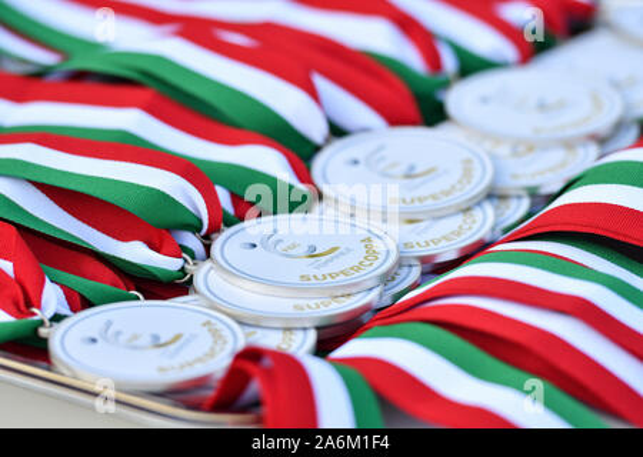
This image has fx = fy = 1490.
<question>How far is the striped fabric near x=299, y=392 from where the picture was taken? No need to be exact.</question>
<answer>19 in</answer>
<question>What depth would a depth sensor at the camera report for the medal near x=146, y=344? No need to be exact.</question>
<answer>21 in</answer>
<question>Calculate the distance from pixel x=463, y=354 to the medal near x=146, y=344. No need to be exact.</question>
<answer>4 in</answer>
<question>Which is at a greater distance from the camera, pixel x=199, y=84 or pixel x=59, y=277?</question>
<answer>pixel x=199, y=84</answer>
